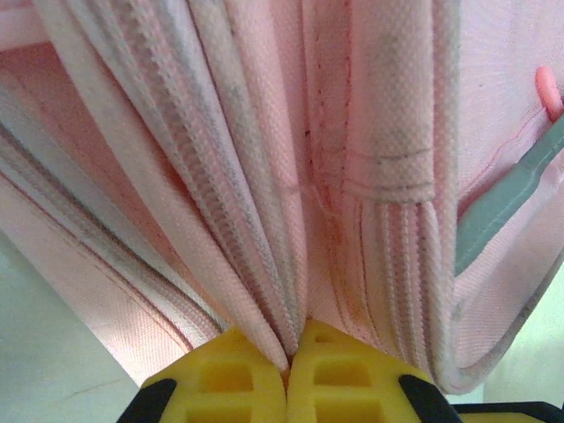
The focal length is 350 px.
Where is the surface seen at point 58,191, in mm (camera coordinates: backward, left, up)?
(-88, 57, 5)

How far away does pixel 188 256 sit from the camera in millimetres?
72

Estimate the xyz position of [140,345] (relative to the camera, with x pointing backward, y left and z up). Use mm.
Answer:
(-107, 44, -42)

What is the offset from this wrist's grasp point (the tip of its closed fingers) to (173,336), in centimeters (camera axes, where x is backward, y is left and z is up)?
(-1.2, 3.5, -0.4)

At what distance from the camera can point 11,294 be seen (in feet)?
0.306

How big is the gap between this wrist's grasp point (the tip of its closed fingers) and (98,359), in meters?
0.063

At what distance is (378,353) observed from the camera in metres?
0.072

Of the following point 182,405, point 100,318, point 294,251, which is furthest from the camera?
point 100,318

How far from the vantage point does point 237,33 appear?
62 millimetres

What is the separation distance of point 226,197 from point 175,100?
0.020 m

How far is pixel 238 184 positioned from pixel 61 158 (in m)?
0.049

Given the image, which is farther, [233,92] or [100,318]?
[100,318]

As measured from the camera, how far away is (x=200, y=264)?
0.072 m

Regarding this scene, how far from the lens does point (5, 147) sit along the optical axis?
3.22 inches

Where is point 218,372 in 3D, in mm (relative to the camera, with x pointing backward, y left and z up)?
(-70, 13, -33)

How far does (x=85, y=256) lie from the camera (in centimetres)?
9.5

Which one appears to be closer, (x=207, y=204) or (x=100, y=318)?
(x=207, y=204)

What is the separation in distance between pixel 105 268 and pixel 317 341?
62mm

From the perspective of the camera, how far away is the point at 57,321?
3.95 inches

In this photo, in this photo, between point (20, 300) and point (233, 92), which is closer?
point (233, 92)

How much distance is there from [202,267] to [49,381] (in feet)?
0.230

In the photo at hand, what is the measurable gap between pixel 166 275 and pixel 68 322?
0.034m

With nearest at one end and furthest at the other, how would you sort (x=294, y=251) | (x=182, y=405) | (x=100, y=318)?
(x=182, y=405) < (x=294, y=251) < (x=100, y=318)

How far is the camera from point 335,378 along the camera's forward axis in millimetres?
72

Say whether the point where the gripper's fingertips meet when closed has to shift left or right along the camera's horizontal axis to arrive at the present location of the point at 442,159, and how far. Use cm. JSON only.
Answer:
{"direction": "right", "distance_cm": 3.2}
